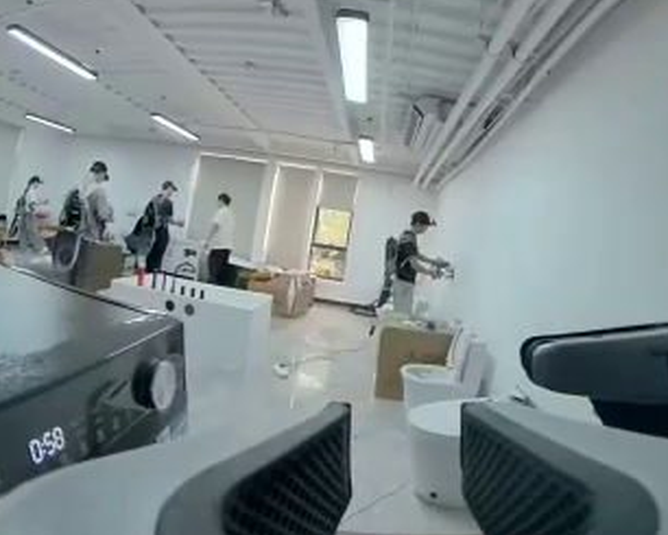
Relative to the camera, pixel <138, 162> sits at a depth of 5.2 m.
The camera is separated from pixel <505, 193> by 2.5 m.
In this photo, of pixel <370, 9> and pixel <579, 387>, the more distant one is pixel <370, 9>.
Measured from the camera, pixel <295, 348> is 3.7 m away.
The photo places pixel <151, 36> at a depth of 2.7 m.
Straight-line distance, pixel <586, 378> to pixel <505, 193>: 2.8 m.
